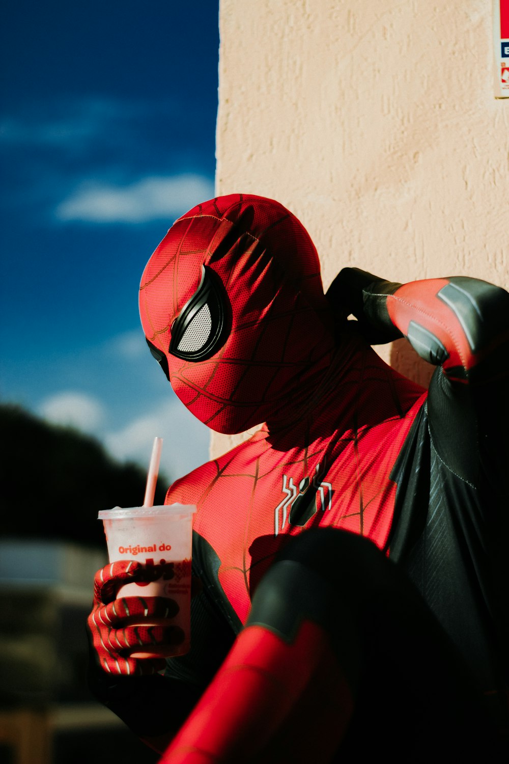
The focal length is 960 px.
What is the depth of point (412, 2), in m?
1.29
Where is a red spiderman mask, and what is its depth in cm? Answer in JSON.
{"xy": [238, 311], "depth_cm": 94.4}
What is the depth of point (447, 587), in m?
0.85
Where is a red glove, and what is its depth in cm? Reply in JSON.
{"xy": [130, 623], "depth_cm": 90.7}
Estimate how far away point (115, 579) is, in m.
0.91
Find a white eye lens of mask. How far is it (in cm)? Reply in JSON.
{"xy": [197, 331], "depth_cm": 94.9}
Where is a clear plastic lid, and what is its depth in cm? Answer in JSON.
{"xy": [146, 511], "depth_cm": 91.2}
